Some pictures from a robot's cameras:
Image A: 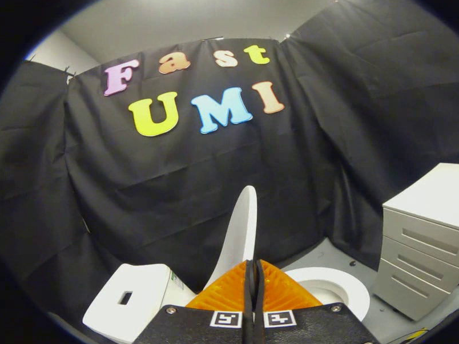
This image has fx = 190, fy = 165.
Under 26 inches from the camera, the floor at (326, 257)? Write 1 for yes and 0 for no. 0
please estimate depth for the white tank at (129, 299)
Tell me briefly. About 11 inches from the camera.
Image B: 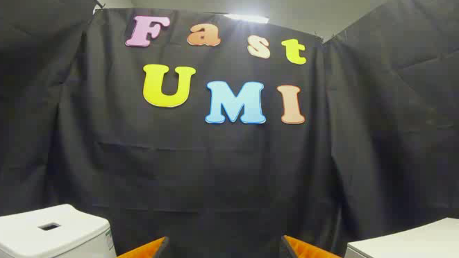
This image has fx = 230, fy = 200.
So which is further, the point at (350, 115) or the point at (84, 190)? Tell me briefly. The more distant is the point at (350, 115).
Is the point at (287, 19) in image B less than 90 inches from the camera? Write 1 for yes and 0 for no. 0
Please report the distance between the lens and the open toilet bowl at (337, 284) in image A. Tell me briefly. Roughly 13 inches.
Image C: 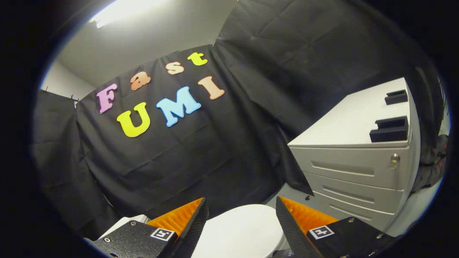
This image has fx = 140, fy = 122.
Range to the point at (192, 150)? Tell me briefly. Roughly 45 inches from the viewpoint.
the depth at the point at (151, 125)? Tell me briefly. Somewhere near 45 inches.
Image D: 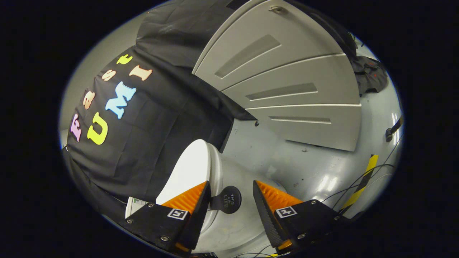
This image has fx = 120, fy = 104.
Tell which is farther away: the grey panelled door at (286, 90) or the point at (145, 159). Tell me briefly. That's the point at (145, 159).
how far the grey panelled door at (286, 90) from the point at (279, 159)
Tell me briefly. My estimate is 20 inches.
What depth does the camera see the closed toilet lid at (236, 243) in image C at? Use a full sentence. The camera is 11 inches from the closed toilet lid at (236, 243) in image C.
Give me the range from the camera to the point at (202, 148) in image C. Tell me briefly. Looks like 46 inches.
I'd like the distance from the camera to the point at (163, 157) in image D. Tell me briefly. 37 inches.
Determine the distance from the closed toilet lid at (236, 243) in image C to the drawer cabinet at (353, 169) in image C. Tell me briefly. Estimated: 16 inches.
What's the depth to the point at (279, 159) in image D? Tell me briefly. Roughly 24 inches from the viewpoint.
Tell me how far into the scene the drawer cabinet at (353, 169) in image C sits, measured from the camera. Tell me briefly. It's about 9 inches away.
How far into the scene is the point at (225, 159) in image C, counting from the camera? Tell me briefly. Close to 47 inches.
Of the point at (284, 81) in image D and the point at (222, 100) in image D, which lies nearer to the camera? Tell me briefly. Closer: the point at (284, 81) in image D
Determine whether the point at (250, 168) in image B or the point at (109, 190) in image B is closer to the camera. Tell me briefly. The point at (109, 190) in image B.
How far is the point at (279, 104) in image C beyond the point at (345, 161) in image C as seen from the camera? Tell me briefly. That's about 34 inches.
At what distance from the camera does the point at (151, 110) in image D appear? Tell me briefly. I'd say 35 inches.
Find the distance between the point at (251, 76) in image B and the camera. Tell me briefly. Approximately 59 inches.
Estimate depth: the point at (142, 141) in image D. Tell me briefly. Approximately 33 inches.
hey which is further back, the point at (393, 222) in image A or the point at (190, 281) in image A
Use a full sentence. The farther one is the point at (190, 281) in image A.
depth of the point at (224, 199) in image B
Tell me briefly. About 47 inches from the camera.
